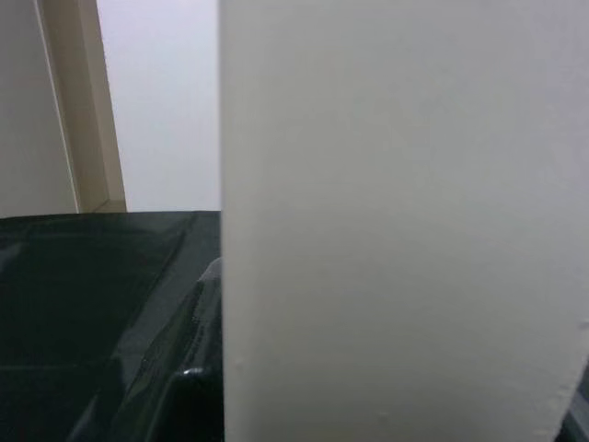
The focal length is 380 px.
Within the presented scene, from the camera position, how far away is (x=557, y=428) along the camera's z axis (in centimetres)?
6.0

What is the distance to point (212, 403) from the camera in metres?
0.061

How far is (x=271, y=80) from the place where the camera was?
0.044 m

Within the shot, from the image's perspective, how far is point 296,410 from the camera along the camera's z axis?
5.9 cm

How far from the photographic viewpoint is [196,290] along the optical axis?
7.8cm

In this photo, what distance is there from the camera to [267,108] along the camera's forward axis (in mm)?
46
